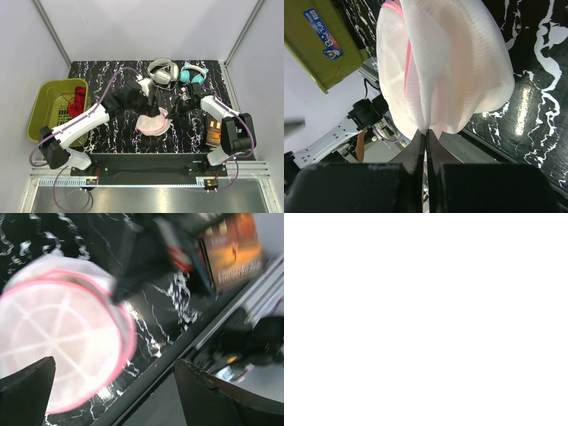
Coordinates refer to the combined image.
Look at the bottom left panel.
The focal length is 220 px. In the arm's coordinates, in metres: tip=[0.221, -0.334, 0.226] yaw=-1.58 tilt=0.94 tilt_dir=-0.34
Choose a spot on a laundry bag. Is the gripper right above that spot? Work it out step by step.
Laundry bag: at (58, 336)
Spot straight below the gripper: (73, 348)
Offset right in the picture ≈ -0.017 m
Offset up in the picture ≈ 0.015 m
Picture right, in the arm's axes = (cos(yaw), sin(yaw)) = (cos(-1.58), sin(-1.58)) = (-0.009, -1.000)
Picture up, in the arm's axes = (-sin(yaw), cos(yaw)) = (1.000, -0.009)
Move = offset right × picture right + offset up × picture up = -0.017 × (-0.009, -1.000) + 0.015 × (1.000, -0.009) = (0.015, 0.017) m
Goal = tip + move = (0.221, -0.334) + (0.015, 0.017) = (0.236, -0.317) m
Distance to move = √(0.015² + 0.017²) = 0.023 m
Lined up (within 0.02 m)? 0.023 ≥ 0.02, so no
